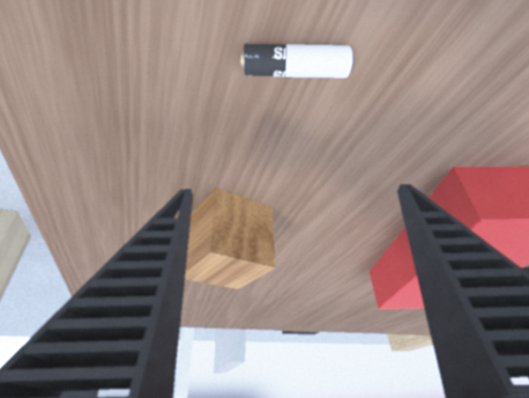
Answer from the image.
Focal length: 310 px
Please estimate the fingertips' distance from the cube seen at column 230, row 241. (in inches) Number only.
4.9

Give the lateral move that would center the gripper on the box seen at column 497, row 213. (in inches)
5.6 right

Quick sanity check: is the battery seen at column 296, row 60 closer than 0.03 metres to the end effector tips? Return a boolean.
false

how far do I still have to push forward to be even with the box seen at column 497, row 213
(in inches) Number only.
1.6

